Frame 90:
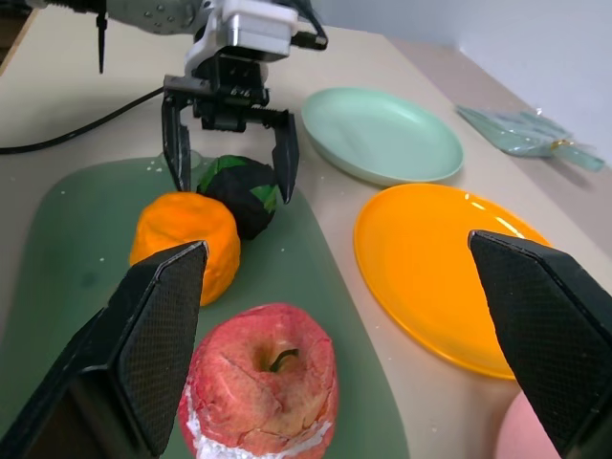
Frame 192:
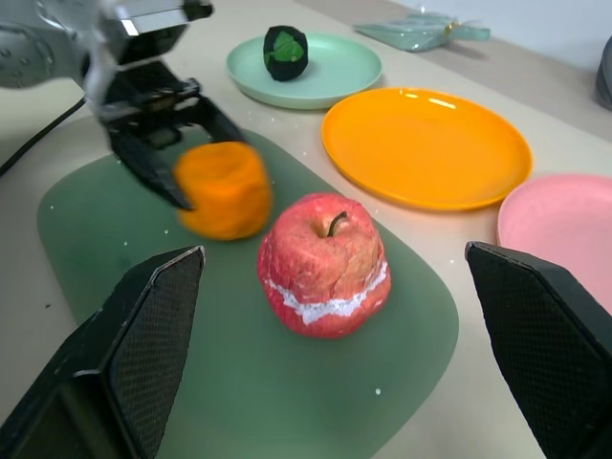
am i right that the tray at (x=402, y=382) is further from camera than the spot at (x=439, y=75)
no

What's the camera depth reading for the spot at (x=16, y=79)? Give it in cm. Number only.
26.4

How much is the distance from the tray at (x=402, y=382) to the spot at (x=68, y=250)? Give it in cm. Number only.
24.0

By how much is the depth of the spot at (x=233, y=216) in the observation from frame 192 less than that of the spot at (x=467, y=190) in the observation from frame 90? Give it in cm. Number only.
17.4

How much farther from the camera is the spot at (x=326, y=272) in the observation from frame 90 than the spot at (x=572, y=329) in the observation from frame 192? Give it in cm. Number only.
23.1

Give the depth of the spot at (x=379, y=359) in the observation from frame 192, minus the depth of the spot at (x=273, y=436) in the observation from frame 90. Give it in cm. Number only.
6.9

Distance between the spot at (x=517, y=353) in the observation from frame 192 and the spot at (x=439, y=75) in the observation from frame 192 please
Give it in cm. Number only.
51.6

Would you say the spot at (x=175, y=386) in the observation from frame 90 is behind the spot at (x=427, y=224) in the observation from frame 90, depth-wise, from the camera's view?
no

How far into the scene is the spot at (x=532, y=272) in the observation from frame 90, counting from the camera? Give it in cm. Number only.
7.4

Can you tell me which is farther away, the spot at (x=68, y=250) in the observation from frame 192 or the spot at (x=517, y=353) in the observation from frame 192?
spot at (x=68, y=250) in the observation from frame 192

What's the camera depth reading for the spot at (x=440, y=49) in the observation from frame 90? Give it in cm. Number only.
79.8

